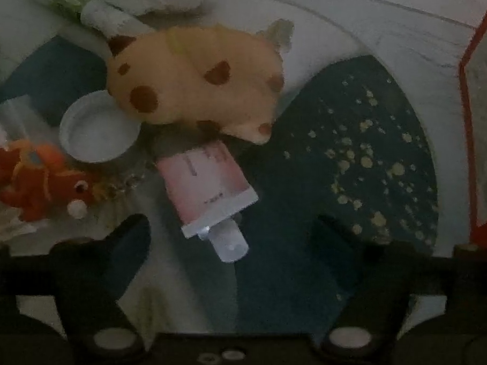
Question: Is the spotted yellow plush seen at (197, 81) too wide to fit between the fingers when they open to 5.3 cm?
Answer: Nope.

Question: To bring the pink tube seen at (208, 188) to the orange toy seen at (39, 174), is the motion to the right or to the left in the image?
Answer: Left.

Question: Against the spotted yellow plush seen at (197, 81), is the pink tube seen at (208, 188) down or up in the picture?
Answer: Down.

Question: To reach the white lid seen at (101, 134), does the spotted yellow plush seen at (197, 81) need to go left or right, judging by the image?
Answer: Left.

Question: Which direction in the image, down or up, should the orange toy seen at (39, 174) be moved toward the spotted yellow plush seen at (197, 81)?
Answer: Up.

